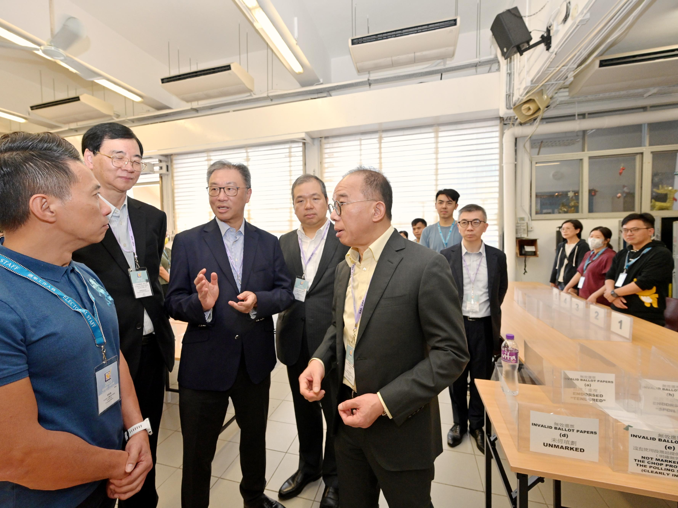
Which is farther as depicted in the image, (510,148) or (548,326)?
(510,148)

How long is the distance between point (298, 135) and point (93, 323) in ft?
15.3

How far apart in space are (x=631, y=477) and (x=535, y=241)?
444 cm

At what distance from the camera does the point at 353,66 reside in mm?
5505

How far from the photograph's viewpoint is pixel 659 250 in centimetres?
325

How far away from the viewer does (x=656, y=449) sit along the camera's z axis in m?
1.15

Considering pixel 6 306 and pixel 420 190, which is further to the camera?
pixel 420 190

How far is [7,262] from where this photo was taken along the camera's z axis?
0.76 metres

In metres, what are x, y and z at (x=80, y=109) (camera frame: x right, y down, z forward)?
(-4.45, -2.48, 5.14)

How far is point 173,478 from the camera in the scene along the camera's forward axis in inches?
87.6

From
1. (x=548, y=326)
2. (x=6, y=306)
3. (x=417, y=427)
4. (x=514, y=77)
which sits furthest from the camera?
(x=514, y=77)

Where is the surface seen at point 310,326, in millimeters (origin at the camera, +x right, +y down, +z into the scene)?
(-194, 482, 2032)

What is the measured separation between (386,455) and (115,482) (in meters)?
0.92

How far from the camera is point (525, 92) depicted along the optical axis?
3.88 m

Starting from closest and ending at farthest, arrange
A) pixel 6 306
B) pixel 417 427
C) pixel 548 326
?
pixel 6 306
pixel 417 427
pixel 548 326

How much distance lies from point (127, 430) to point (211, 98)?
521 centimetres

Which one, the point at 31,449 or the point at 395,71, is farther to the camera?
the point at 395,71

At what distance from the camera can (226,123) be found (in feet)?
17.6

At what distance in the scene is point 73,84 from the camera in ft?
19.5

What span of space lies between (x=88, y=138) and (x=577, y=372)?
2.48 meters

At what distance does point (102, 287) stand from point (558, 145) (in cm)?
611

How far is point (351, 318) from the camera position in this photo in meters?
1.38

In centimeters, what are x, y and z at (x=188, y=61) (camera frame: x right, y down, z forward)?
(-280, -357, 561)
